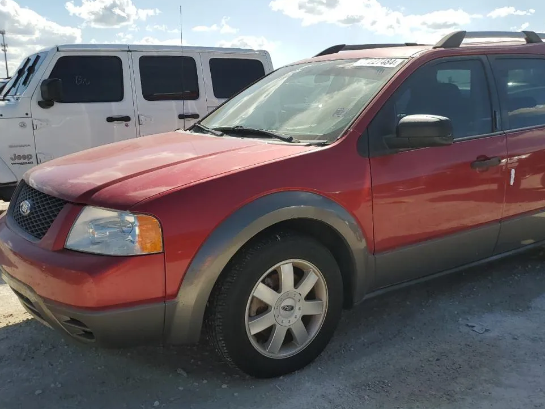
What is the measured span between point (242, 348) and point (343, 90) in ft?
5.60

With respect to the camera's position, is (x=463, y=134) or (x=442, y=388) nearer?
(x=442, y=388)

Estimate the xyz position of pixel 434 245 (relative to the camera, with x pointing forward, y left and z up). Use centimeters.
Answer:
(360, -101, -26)

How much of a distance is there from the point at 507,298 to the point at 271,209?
227 cm

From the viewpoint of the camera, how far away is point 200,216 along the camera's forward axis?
2.74m

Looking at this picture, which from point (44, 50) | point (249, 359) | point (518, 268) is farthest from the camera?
point (44, 50)

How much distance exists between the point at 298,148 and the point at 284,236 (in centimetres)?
52

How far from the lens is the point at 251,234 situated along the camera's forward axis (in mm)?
2852

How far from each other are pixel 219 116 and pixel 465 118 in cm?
171

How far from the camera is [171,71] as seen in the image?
7197mm

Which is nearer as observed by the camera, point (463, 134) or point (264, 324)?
point (264, 324)

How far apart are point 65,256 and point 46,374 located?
0.92m

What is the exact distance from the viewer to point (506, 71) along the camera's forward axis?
4055 mm

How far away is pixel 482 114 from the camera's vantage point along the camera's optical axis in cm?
385

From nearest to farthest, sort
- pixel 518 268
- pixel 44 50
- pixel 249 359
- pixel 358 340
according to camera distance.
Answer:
pixel 249 359, pixel 358 340, pixel 518 268, pixel 44 50

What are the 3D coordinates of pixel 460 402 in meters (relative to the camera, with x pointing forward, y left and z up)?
(2.86, -0.94, -0.99)

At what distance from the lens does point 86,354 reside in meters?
3.45

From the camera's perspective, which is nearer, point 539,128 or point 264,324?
point 264,324

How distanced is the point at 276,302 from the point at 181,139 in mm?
1364

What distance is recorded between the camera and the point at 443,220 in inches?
142

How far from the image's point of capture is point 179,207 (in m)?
2.70

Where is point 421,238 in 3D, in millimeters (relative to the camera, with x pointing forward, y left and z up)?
(3524, -907, -206)

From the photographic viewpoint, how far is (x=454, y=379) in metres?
3.09
